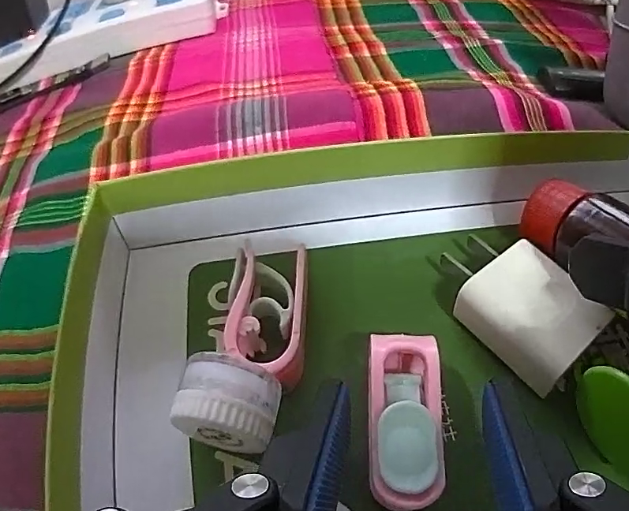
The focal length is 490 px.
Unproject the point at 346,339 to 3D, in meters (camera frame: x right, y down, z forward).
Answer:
(0.010, 0.026, 0.148)

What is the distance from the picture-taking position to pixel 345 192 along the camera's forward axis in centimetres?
16.8

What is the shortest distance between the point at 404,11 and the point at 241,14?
11.5cm

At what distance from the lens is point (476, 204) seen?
177 mm

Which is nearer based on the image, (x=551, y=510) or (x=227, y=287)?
(x=551, y=510)

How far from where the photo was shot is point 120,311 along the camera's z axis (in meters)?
0.160

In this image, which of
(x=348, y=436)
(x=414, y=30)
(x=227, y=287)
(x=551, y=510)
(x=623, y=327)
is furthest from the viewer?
(x=414, y=30)

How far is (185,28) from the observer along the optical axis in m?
0.288

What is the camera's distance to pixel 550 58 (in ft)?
0.854

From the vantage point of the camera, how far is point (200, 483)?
0.405 ft

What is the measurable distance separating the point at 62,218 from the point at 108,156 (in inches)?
1.51

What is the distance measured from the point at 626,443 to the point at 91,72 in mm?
335

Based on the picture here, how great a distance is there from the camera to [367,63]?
0.850 ft

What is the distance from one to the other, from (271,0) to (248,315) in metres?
0.279

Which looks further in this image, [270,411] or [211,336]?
[211,336]

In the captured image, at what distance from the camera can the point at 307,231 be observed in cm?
17.4

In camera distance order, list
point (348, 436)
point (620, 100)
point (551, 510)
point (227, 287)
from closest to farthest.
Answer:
point (551, 510) → point (348, 436) → point (227, 287) → point (620, 100)

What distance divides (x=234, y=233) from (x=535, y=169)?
114 millimetres

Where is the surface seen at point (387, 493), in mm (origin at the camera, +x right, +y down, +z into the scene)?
(15, 54, 101)

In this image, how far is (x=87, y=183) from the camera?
207 mm

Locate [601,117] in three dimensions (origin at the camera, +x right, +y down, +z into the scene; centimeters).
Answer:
(14.5, -7.4, 21.1)

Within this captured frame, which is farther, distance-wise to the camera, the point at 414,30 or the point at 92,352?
the point at 414,30

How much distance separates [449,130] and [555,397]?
5.11 inches
